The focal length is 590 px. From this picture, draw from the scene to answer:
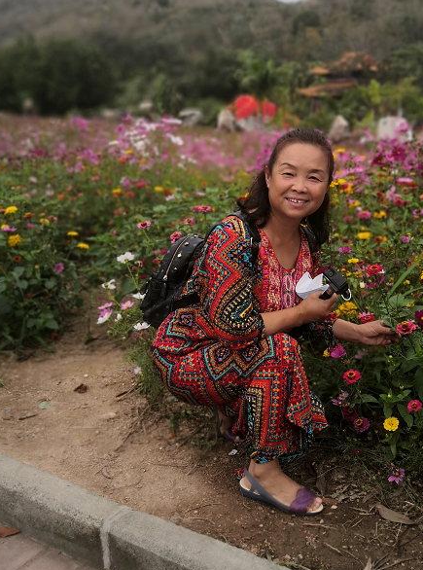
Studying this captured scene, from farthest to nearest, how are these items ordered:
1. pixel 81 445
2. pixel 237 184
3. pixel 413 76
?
pixel 413 76
pixel 237 184
pixel 81 445

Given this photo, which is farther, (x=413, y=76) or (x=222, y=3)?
(x=222, y=3)

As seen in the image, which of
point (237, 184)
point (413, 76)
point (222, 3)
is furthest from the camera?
point (222, 3)

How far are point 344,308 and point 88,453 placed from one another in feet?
3.89

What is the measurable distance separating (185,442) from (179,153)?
3.82 metres

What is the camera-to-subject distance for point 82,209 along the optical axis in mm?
4301

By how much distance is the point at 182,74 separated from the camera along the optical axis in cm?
1395

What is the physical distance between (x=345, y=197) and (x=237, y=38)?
875 cm

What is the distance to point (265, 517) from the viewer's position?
2016 millimetres

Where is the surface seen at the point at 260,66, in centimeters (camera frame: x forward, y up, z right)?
(985, 370, 83)

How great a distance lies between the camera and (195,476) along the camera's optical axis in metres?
2.26

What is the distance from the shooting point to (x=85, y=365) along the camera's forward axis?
313cm

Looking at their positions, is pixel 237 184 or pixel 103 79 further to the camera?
pixel 103 79

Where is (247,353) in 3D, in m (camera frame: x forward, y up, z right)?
(1.94, -0.22, 0.12)

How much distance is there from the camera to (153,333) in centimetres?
275

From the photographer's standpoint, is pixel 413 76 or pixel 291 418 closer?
pixel 291 418

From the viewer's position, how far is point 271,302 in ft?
6.65

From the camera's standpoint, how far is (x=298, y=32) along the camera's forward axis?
32.1 ft

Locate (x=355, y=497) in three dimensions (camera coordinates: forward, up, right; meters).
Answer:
(2.05, -0.73, 0.50)

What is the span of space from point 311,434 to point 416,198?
185 centimetres

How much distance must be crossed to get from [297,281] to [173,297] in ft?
1.48

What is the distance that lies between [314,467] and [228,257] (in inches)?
35.7

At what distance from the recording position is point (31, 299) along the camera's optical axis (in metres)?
3.36
